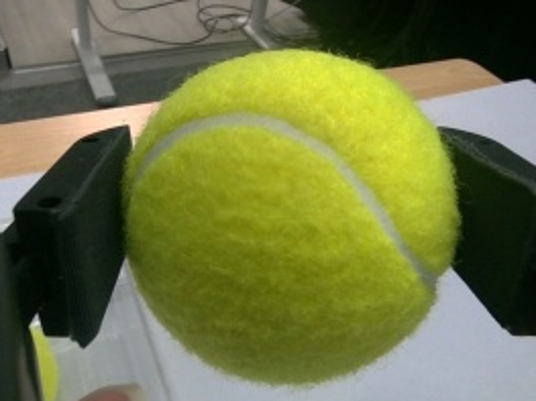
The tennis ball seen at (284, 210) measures 7 centimeters across.
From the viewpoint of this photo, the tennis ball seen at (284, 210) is 8 centimeters away.
